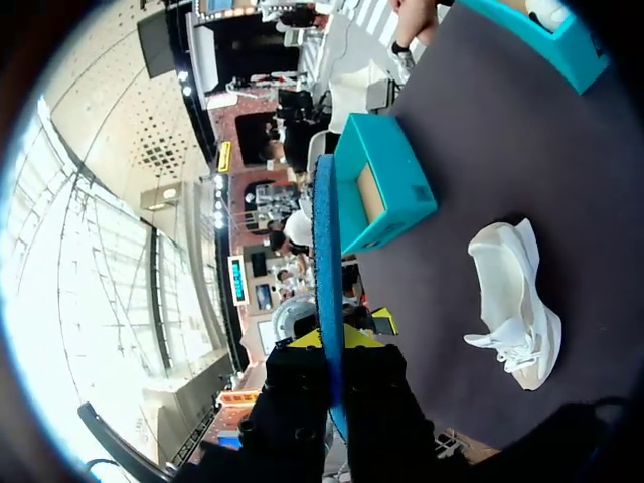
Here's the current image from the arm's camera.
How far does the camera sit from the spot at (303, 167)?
1.78 m.

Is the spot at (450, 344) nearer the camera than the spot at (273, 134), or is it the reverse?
The spot at (450, 344).

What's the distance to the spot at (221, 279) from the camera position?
6.46 m.

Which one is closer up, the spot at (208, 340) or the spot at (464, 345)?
The spot at (464, 345).

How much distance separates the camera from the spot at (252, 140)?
5.45 m.

